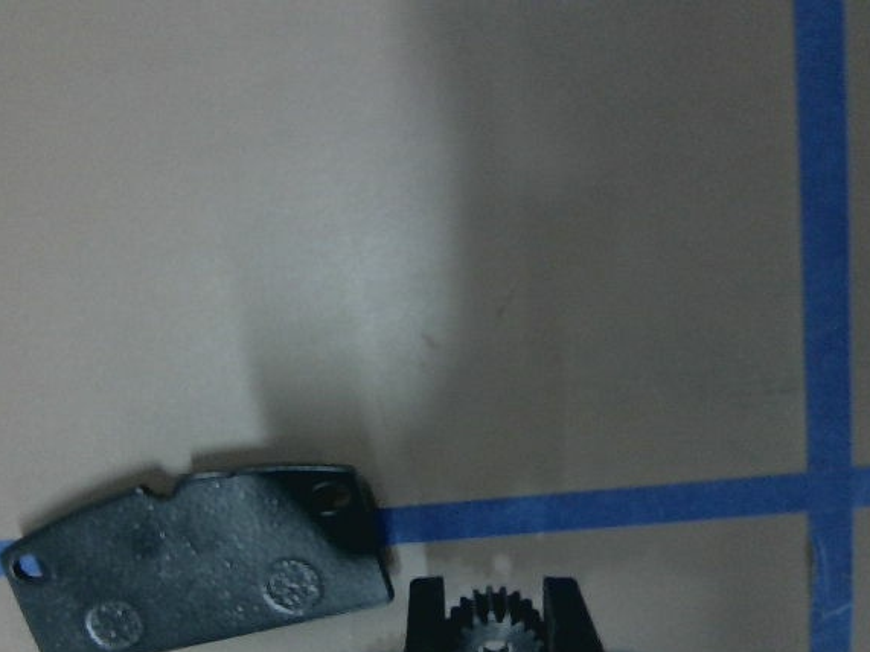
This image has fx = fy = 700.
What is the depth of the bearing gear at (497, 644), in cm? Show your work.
True size ≈ 1.8 cm
Opposite edges: (457, 645), (543, 643)
Size in the image = sqrt((543 - 457)^2 + (645 - 643)^2) = 86 px
Depth = focal length * true size / size in the image = 700 * 1.8 / 86 = 14.7 cm
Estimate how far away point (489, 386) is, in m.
0.163
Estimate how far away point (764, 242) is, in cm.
15.3
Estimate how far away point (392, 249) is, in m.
0.156
